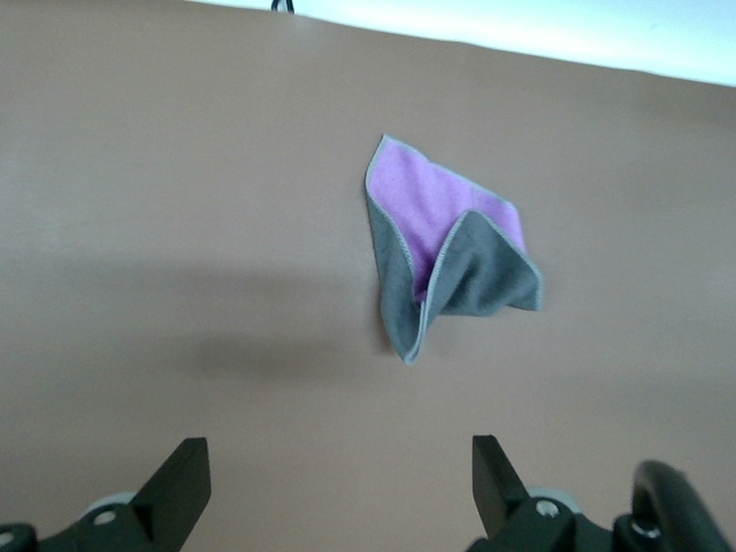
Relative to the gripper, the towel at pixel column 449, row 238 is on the right.
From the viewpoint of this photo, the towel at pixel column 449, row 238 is 448 millimeters away.
